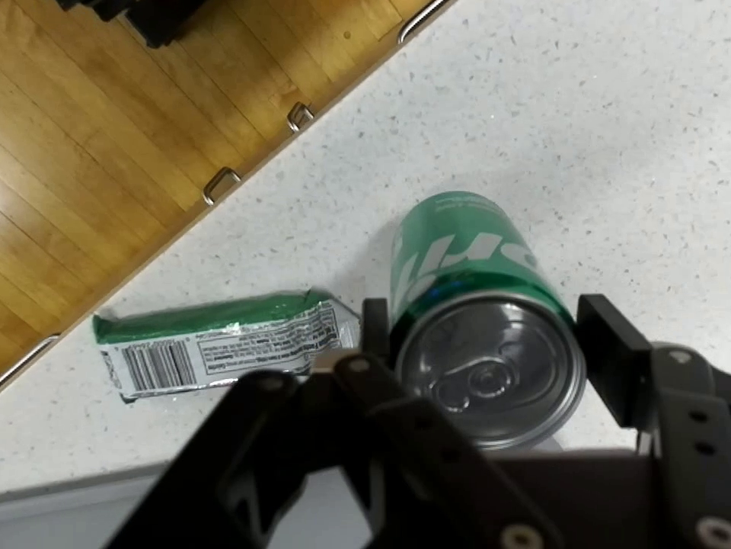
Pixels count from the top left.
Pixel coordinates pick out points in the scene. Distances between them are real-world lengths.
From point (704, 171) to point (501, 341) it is 18.1 cm.
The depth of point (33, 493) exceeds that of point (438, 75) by 9.9 cm.
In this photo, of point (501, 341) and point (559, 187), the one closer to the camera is point (501, 341).
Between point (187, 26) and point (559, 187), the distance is 95.8 cm.
